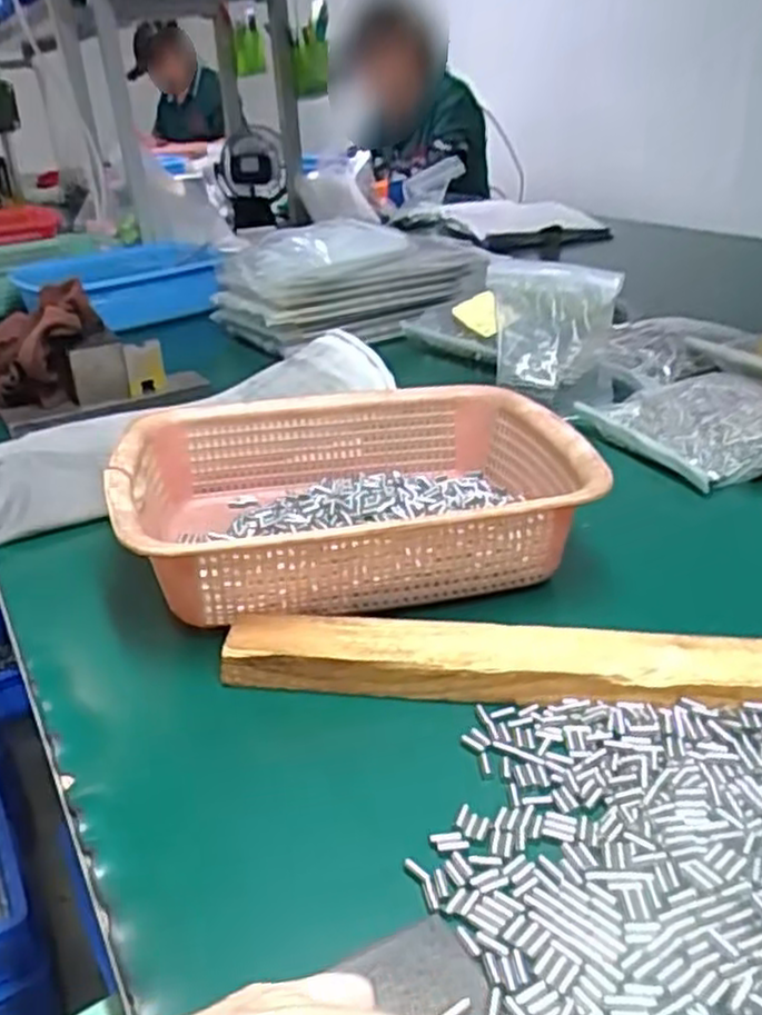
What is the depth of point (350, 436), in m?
0.52
